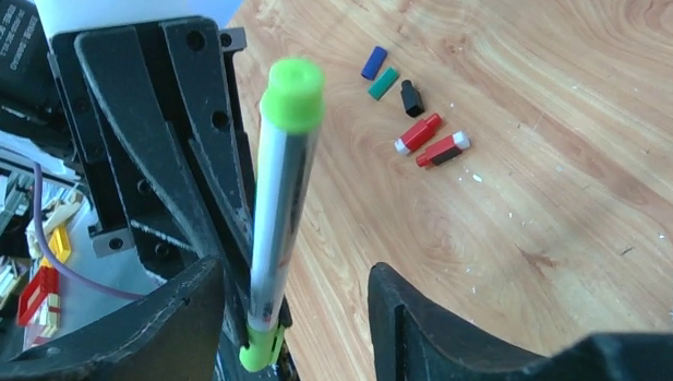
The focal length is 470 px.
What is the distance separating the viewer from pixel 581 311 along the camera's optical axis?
0.262 meters

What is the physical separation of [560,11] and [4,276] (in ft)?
11.980

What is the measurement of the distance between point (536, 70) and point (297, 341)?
10.99 inches

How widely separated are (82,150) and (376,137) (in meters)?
0.271

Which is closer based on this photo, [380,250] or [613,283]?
[613,283]

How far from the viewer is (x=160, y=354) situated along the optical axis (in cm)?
8.1

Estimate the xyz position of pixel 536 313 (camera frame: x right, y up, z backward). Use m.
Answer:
(0.117, -0.073, -0.277)

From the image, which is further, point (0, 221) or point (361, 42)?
point (0, 221)

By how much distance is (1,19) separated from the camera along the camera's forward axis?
21.4cm

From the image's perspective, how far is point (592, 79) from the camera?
30.6 cm

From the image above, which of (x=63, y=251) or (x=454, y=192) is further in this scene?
(x=63, y=251)

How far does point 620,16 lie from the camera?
0.310 meters

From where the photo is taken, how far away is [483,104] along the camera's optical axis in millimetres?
354

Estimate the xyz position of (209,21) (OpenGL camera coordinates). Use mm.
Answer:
(-50, 66, -183)

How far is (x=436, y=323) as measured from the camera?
9.0cm

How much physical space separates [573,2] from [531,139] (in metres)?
0.103

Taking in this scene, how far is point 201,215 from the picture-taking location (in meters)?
0.161

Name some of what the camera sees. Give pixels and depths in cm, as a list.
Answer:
- green pen cap (260, 347): 15.7 cm
